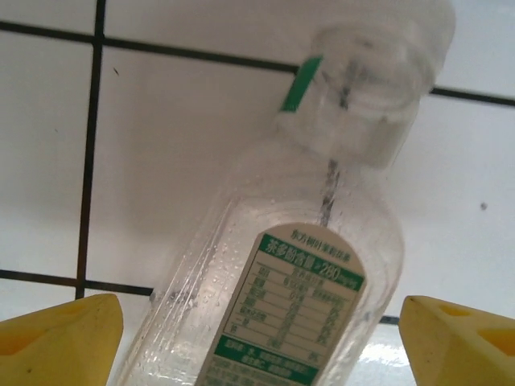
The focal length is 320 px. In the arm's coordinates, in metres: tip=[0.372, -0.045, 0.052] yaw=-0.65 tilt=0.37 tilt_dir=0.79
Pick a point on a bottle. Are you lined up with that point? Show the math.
Bottle: pixel (276, 295)
Going straight down, the gripper lands at: (260, 310)
Offset right in the picture ~ 0.002 m
Offset up in the picture ~ 0.012 m
Picture right, in the arm's axes = (cos(yaw), sin(yaw)) = (cos(-0.65), sin(-0.65)) = (0.796, -0.605)
Picture up, in the arm's axes = (-sin(yaw), cos(yaw)) = (0.605, 0.796)
Move = offset right * picture right + offset up * picture up = 0.002 * (0.796, -0.605) + 0.012 * (0.605, 0.796) = (0.009, 0.008) m
New position = tip + move = (0.372, -0.045) + (0.009, 0.008) = (0.381, -0.037) m
Distance to move = sqrt(0.009**2 + 0.008**2) = 0.012 m
Lined up (within 0.02 m)? 0.012 < 0.02, so yes
